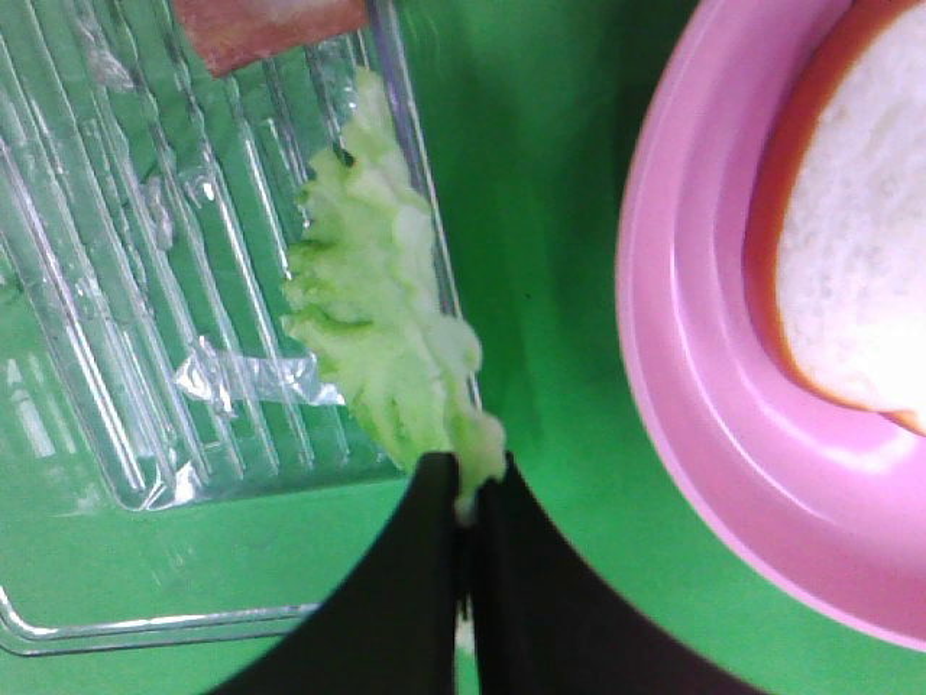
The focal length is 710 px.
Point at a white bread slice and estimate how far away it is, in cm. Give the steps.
Position in the image: (841, 220)
Edges: (836, 29), (836, 401)
Apparent span = 401 - 29 = 372 px
True span ≈ 8.1 cm
Depth = focal length * true span / apparent span = 710 * 8.1 / 372 = 15.5 cm
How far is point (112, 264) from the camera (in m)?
0.194
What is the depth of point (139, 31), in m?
0.172
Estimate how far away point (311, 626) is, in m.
0.071
